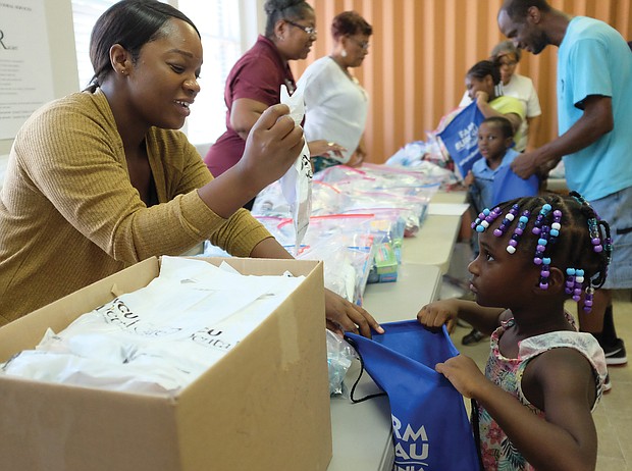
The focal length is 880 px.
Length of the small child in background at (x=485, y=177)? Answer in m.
About 1.01 meters.
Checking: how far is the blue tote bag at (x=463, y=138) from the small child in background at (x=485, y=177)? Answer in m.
About 0.24 meters.
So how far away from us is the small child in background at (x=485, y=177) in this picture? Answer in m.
About 3.87 meters.
